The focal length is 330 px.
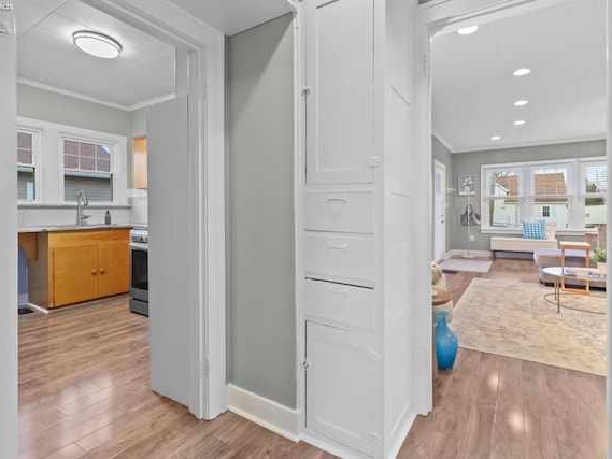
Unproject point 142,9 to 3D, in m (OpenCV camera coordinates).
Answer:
(-0.71, -0.96, 1.46)

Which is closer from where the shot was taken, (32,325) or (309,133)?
(309,133)

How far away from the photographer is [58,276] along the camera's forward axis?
3720mm

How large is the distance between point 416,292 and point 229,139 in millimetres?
1360

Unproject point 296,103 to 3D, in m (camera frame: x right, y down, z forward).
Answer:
(-0.05, -0.62, 1.62)

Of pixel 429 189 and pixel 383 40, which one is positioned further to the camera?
pixel 429 189

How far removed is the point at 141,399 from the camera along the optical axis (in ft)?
6.64

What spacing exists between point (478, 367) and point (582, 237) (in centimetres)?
692

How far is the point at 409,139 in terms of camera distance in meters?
1.74

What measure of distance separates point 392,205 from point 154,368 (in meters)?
1.77

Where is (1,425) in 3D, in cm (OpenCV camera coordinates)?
(-80, 51, 89)

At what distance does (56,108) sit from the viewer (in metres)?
4.11

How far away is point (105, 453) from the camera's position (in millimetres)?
1578

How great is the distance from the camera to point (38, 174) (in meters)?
4.06

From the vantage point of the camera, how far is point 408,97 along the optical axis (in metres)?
1.72

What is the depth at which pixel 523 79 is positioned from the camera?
3980mm

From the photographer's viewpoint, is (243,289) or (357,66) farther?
(243,289)

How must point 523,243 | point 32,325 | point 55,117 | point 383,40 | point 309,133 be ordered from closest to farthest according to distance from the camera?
point 383,40 < point 309,133 < point 32,325 < point 55,117 < point 523,243

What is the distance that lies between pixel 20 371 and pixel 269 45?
272 cm

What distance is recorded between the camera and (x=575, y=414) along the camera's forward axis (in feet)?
5.88

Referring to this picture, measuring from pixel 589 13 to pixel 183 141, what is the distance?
3.31m

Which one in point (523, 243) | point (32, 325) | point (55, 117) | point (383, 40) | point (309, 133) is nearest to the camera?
point (383, 40)

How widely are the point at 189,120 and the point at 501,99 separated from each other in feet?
15.4
